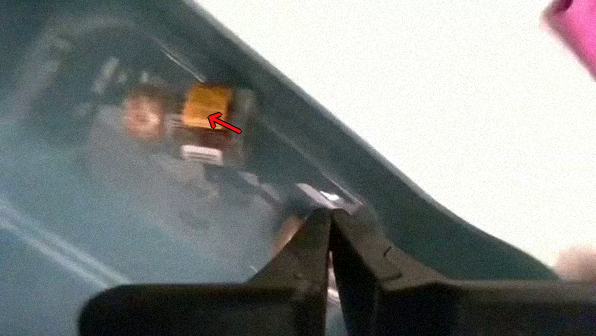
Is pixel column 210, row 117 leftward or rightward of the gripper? Left, no doubt.
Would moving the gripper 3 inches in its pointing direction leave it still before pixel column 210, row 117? no
